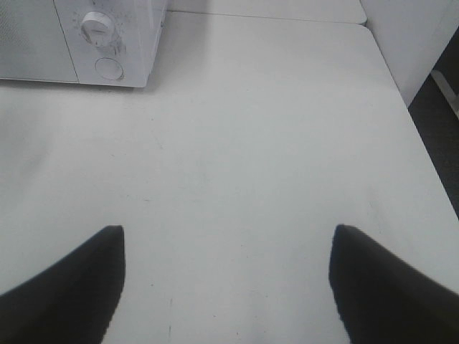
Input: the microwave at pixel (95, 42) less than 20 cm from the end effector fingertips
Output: No.
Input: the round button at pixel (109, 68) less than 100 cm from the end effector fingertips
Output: Yes.
